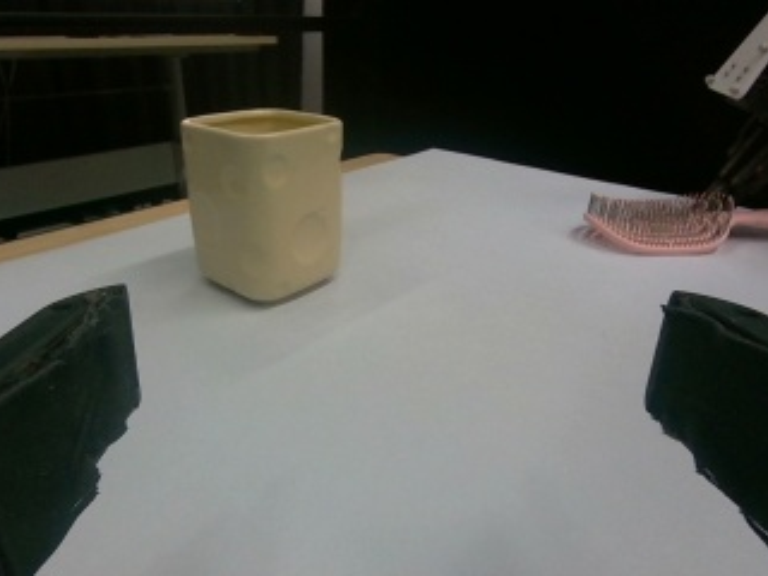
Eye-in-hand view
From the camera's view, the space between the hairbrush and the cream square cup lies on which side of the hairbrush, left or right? Left.
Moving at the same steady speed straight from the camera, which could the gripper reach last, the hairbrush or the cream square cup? The hairbrush.
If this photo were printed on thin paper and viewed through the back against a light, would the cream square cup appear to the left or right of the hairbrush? Right.
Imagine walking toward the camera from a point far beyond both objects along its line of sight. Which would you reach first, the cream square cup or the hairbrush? The hairbrush.
